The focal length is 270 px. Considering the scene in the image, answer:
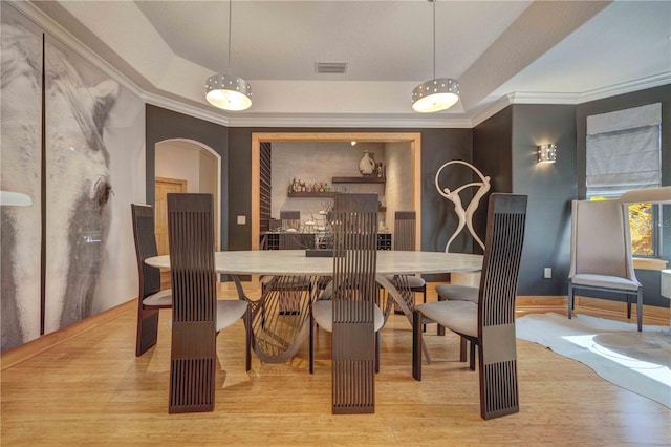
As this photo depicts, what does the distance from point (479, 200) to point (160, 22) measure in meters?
4.19

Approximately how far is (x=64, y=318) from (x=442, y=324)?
3.02 metres

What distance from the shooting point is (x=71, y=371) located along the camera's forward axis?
1.84 m

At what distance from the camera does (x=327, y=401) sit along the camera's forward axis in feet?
5.09

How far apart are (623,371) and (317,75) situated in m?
4.04

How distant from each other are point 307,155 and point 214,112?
2.57 metres

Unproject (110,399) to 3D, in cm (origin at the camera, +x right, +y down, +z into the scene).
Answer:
(-130, 102, 156)

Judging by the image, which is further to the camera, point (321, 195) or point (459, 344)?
point (321, 195)

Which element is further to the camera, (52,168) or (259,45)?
(259,45)

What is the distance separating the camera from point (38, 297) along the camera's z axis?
6.82ft

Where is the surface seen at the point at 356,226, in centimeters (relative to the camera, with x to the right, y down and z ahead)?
(11, 1, 137)

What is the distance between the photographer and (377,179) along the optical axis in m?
5.97

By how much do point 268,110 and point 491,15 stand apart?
8.86 ft

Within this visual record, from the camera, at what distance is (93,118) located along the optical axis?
2.63 meters

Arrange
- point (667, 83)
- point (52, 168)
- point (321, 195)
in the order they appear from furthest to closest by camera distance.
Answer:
point (321, 195)
point (667, 83)
point (52, 168)

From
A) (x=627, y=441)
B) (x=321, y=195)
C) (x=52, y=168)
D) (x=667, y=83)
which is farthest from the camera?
(x=321, y=195)

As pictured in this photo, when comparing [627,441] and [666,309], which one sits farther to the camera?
[666,309]

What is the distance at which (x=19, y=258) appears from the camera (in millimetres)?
1935

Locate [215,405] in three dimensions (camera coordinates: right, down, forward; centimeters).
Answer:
(-67, 102, 151)

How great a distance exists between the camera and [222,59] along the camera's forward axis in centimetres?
319

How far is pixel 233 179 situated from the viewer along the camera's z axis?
13.4ft

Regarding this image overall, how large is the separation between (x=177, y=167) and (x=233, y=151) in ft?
8.11

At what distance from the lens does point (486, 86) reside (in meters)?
3.16
